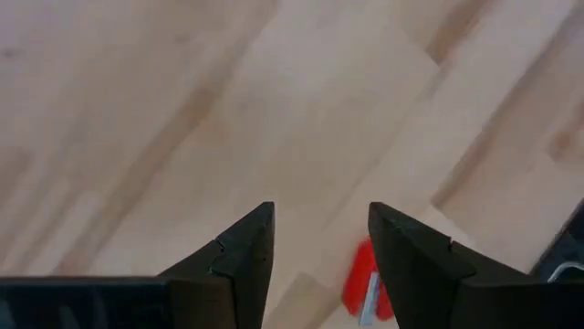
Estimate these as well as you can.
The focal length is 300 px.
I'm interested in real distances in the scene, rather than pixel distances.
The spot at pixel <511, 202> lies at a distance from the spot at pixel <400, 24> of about 12.2 centimetres.
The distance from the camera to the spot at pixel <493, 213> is 16.9 centimetres.
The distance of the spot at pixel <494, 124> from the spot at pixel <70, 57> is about 19.8 centimetres.
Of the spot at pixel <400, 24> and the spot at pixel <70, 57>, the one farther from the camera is the spot at pixel <400, 24>.
